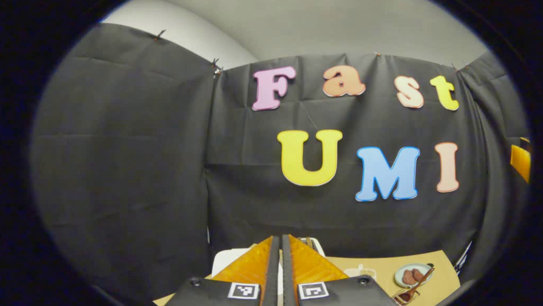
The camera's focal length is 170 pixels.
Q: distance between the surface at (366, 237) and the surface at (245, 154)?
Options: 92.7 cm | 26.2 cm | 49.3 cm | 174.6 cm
92.7 cm
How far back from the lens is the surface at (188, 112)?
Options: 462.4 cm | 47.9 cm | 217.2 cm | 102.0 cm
102.0 cm
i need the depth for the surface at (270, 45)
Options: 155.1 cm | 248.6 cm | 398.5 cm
248.6 cm
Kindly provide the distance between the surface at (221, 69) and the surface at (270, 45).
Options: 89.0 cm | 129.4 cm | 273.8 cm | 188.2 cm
188.2 cm
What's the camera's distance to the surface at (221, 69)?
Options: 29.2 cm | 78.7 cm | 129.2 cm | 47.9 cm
129.2 cm
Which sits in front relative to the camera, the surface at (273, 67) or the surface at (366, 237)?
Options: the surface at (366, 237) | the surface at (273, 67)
the surface at (366, 237)
